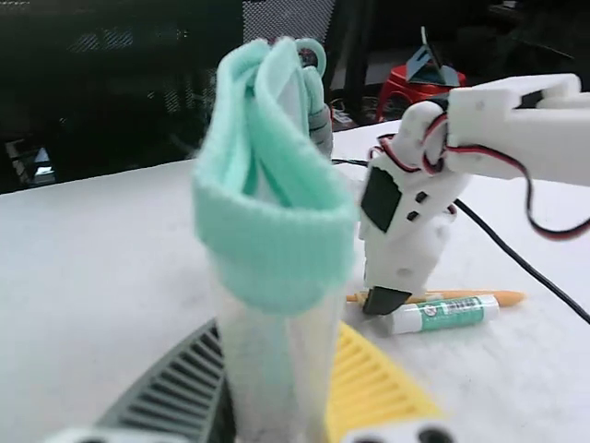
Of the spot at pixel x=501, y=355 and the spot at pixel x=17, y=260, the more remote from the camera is the spot at pixel x=17, y=260.
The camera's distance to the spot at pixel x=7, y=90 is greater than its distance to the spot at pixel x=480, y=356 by 24.1 centimetres.
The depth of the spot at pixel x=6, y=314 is 32.1 centimetres.
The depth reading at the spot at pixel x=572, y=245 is 36.3 centimetres.
